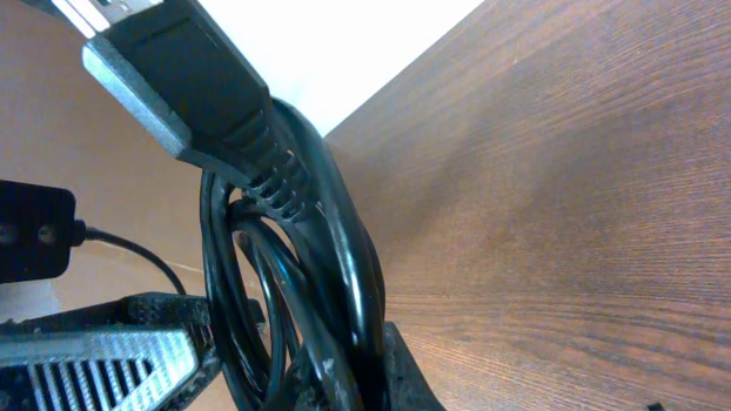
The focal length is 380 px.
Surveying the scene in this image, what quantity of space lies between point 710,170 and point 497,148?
179mm

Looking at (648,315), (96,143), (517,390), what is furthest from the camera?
(96,143)

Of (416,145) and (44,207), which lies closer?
(44,207)

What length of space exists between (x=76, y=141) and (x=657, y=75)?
901 millimetres

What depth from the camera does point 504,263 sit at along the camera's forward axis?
31.1 centimetres

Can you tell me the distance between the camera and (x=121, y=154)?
0.77 meters

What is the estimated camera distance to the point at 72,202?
0.19m

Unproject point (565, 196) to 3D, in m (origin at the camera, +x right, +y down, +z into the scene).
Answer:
(0.148, -0.007, 0.281)

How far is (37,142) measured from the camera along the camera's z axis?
707 millimetres

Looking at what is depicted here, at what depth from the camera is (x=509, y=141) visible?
35.8 centimetres

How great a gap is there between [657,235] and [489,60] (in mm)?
290

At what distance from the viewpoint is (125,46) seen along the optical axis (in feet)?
0.24

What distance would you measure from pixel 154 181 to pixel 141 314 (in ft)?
2.24

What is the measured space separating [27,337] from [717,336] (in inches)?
11.22

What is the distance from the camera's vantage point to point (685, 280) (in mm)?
198

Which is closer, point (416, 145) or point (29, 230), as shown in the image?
point (29, 230)

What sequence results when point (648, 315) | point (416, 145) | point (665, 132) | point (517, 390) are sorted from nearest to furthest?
point (648, 315)
point (665, 132)
point (517, 390)
point (416, 145)

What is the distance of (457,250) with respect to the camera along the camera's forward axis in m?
0.37

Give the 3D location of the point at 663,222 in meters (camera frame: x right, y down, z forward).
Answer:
(0.170, 0.010, 0.216)

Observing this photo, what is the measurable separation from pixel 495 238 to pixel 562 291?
0.08m

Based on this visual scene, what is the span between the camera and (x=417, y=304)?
394mm

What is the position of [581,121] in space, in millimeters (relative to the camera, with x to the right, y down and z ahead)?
(167, -65, 293)
